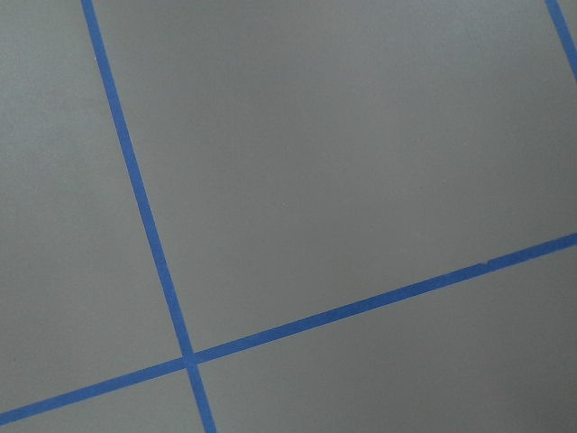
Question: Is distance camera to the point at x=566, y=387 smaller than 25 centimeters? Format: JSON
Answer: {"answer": false}

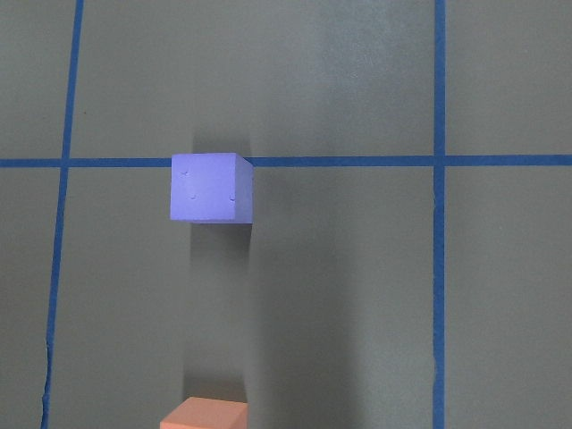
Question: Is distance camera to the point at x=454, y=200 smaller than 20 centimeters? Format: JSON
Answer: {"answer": false}

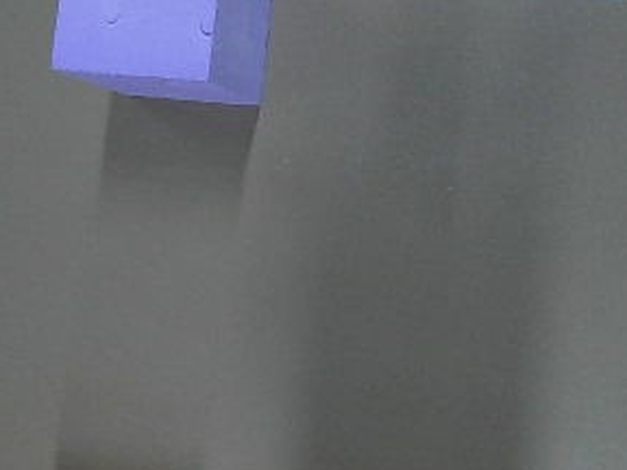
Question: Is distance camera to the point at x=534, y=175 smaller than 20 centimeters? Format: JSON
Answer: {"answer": false}

